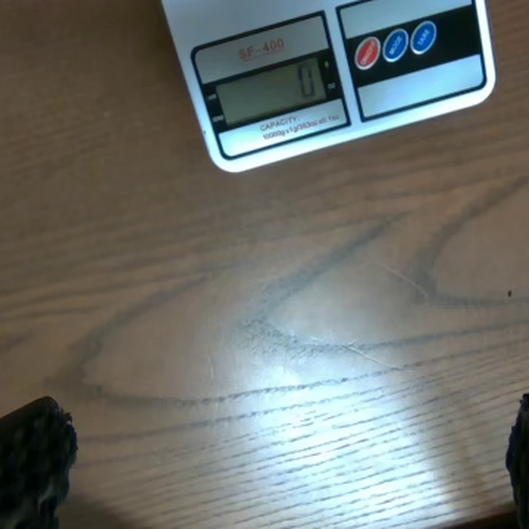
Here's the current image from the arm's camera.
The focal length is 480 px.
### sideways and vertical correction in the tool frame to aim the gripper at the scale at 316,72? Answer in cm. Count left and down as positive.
[-1.1, -5.4]

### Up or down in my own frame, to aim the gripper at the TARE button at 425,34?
up

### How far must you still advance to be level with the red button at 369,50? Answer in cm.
18.6

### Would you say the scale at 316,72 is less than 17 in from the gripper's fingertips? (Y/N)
Y

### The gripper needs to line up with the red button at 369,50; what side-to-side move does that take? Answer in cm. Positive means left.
-3.7

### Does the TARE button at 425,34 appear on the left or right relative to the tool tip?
right

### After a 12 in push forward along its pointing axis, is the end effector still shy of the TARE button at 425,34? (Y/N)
N

